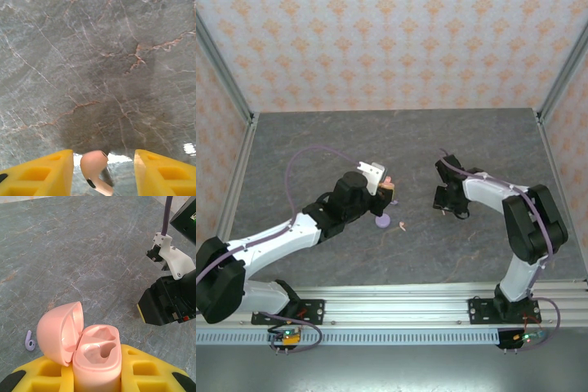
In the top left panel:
the pink earbud near (x=93, y=165) less than 2 cm from the end effector fingertips
Answer:
yep
